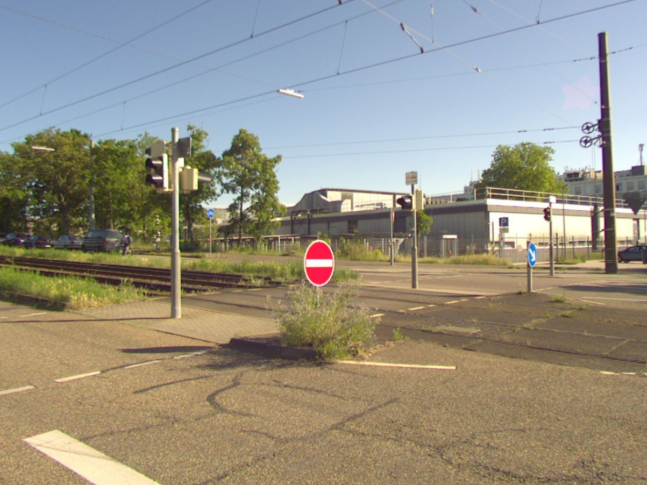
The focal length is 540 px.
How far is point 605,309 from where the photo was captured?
1044 centimetres

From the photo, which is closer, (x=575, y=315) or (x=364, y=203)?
(x=575, y=315)

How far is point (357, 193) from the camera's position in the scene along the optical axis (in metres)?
79.4

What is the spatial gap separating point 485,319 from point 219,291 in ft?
25.4

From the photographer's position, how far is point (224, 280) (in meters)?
18.3

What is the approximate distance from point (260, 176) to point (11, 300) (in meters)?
34.6

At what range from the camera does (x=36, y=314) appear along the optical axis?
1041 cm

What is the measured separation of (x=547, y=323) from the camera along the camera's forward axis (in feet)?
28.9

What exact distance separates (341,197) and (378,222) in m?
15.8

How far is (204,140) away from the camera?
4736cm

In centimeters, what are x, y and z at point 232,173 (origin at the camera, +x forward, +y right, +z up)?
(4107, -697, 511)

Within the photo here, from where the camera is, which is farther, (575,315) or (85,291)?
(85,291)

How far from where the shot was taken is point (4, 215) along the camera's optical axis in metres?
75.4

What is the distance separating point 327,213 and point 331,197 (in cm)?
285

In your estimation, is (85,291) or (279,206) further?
(279,206)

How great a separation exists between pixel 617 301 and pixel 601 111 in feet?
53.0

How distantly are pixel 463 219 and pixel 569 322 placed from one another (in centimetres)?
4386

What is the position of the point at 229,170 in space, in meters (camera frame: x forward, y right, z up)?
(40.69, -7.13, 5.32)

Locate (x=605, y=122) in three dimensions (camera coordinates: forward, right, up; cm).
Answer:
(2491, 1321, 548)

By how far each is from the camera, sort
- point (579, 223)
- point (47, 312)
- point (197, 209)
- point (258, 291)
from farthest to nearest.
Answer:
point (579, 223) > point (197, 209) > point (258, 291) > point (47, 312)

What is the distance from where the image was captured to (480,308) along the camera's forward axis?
10.6m

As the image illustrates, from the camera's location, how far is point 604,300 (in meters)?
12.3

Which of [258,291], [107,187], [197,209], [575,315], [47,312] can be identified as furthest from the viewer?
[107,187]
